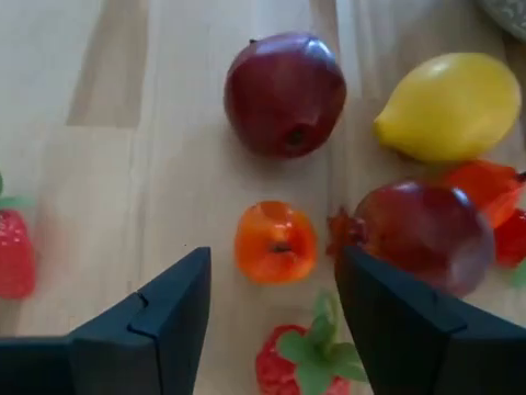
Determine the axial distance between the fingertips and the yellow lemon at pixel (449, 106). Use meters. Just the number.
0.035

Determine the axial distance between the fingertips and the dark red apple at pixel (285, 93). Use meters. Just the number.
0.030

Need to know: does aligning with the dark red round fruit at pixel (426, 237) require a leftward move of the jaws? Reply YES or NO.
NO

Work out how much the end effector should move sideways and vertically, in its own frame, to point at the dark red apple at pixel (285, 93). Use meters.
right: 0.003 and up: 0.046

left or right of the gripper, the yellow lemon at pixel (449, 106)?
right

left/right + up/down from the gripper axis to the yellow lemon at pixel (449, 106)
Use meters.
right: 0.063 and up: 0.042

